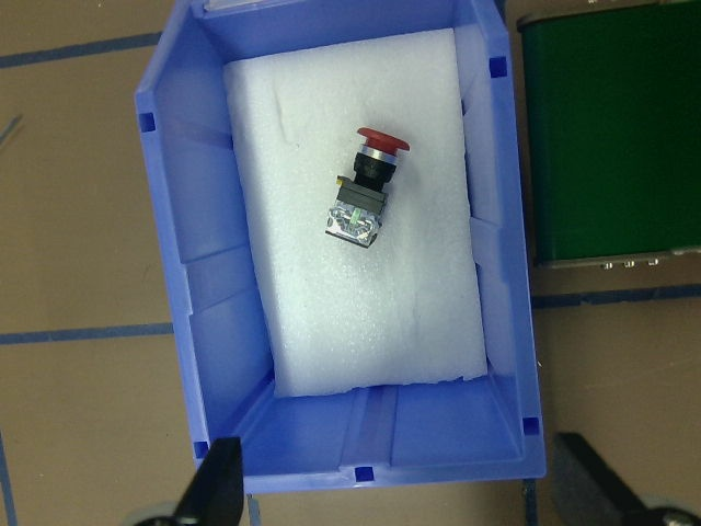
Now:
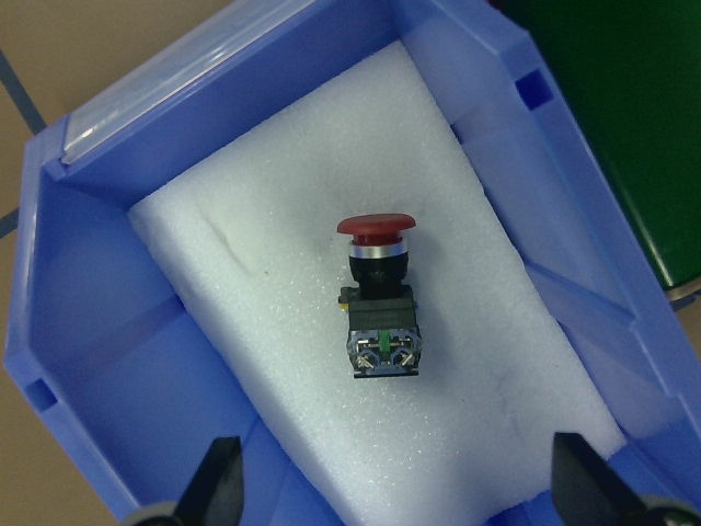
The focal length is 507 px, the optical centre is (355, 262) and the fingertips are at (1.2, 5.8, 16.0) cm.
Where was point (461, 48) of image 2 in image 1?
[475, 34]
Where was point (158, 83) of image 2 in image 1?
out of view
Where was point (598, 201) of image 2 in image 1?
[511, 151]
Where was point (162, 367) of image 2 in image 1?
[207, 166]
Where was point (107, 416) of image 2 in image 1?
[173, 161]
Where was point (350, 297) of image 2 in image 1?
[346, 180]
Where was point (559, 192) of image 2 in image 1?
[492, 139]
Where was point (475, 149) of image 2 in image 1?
[467, 116]
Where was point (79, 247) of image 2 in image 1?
[191, 66]
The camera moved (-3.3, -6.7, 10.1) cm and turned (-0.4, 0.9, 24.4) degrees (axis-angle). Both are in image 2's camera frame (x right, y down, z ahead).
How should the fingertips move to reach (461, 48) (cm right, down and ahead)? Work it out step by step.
Same point in image 1: (475, 34)
Lens distortion: small
Corrected for the turn = (475, 34) rotated by (0.4, -0.9, -24.4) degrees = (362, 3)
Disparity in x = 362 - 461 = -99 px
Pixels from centre = 362 - 355 = 7 px
Depth = (focal length * move right - pixels from centre * move ahead) / disparity = (507 * (-3.3) - 7 * 10.1) / (-99) = (-1673.1 - 70.7) / (-99) = -1743.8 / (-99) = 17.6 cm
Right of the camera = (x - centre x) * depth / focal length = (461 - 355) * 17.6 / 507 = 3.7 cm
Down from the camera = (y - centre y) * depth / focal length = (48 - 262) * 17.6 / 507 = -7.4 cm
From the fingertips = (right, down, depth) - fingertips = (3.7, -7.4, 17.6) - (1.2, 5.8, 16.0) = (2.5, -13.2, 1.6) cm
Between the fingers? no
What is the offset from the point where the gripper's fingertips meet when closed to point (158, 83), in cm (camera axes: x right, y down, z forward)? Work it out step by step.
Same point in image 1: out of view, so can't triangulate
Depth ~ 22.4 cm
Right of the camera = (x - centre x) * depth / focal length = (158 - 355) * 22.4 / 507 = -8.7 cm
Down from the camera = (y - centre y) * depth / focal length = (83 - 262) * 22.4 / 507 = -7.9 cm
From the fingertips = (right, down, depth) - fingertips = (-8.7, -7.9, 22.4) - (1.2, 5.8, 16.0) = (-9.9, -13.7, 6.4) cm
Between the fingers? no
